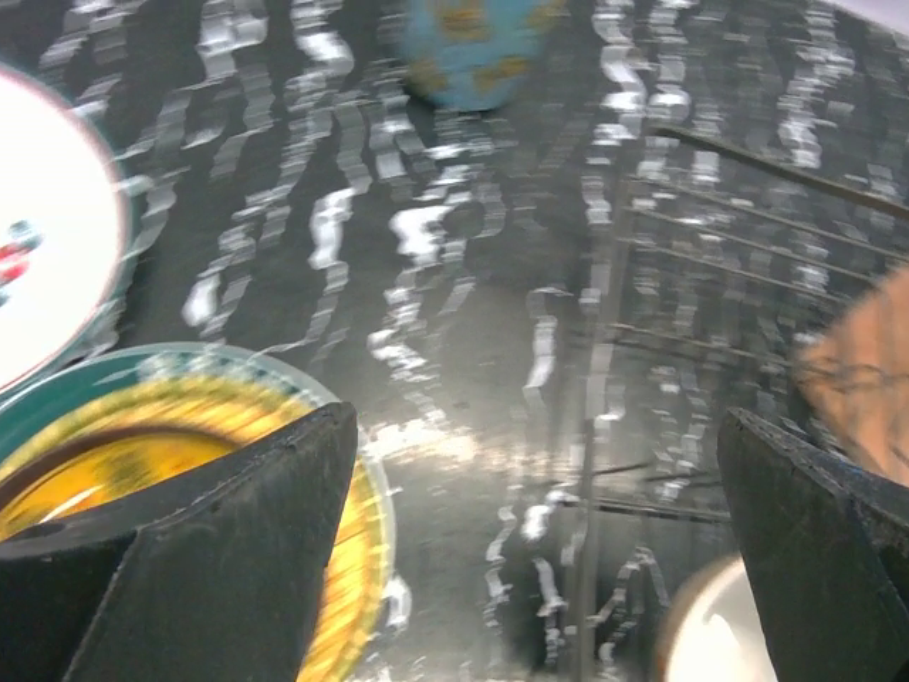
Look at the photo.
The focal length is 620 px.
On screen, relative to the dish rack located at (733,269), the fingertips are lower.
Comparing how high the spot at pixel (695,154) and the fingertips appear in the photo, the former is higher.
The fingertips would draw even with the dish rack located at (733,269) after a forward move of 26 cm.
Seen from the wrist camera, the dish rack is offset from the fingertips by 15 cm right.
